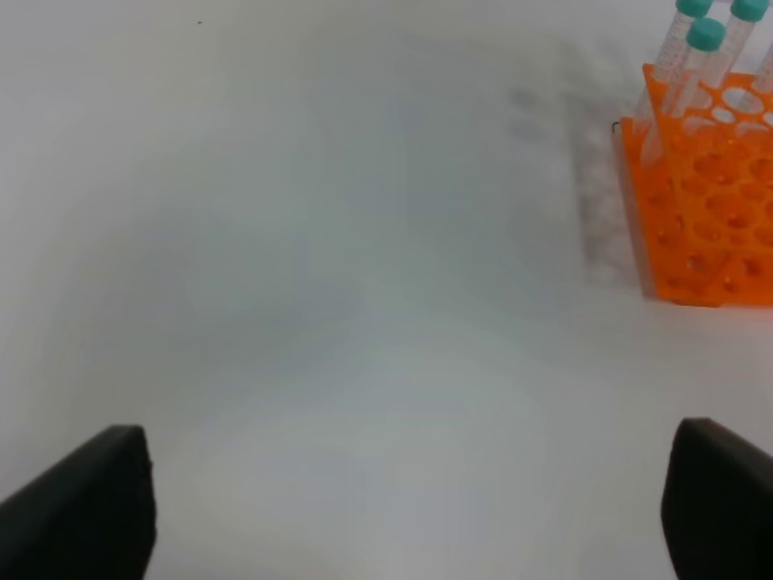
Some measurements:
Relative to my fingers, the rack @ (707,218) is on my right.
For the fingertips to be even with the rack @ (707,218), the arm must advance 30.7 cm.
